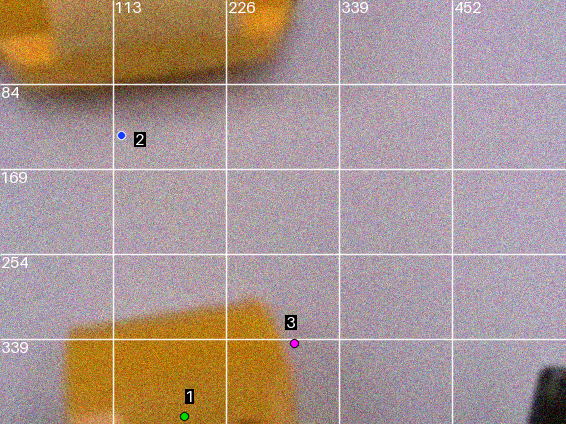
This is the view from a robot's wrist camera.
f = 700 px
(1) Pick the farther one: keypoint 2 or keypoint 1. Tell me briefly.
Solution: Checking keypoint 2 against keypoint 1, the farther from the camera turns out to be keypoint 2.
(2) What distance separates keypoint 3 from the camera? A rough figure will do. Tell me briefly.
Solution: The distance between the lens and keypoint 3 is 13 centimetres.
